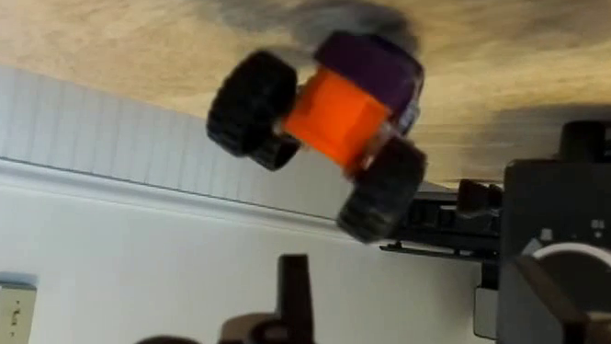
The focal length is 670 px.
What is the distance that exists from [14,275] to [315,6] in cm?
118.5

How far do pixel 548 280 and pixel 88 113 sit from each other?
125.1 centimetres

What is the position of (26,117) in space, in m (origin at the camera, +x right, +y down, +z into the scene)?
(-0.510, -0.099, 1.221)

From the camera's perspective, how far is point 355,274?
1772mm

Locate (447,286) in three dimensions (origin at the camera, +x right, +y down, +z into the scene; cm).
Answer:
(42.6, 34.5, 202.0)

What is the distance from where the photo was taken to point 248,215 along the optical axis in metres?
1.55

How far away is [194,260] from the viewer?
1460 millimetres

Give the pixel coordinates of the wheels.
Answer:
[249,105]

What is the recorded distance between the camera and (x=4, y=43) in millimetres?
258

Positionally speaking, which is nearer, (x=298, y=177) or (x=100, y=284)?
(x=100, y=284)

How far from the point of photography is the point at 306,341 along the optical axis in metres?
0.12

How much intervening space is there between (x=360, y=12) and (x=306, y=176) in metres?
1.48

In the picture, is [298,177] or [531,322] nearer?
[531,322]

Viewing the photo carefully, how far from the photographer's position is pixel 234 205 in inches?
59.98

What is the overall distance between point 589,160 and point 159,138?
1.22 meters

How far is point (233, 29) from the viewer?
0.677 feet

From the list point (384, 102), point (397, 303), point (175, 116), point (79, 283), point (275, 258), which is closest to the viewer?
point (384, 102)

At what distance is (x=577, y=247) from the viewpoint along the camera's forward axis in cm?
22.2
